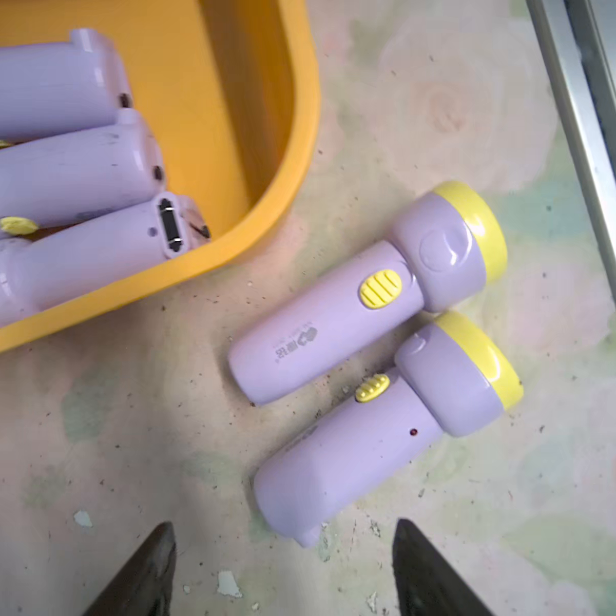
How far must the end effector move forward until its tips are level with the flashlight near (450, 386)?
Approximately 4.9 centimetres.

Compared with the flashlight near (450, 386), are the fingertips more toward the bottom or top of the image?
Bottom.

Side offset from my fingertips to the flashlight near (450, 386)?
6.5 centimetres to the right.

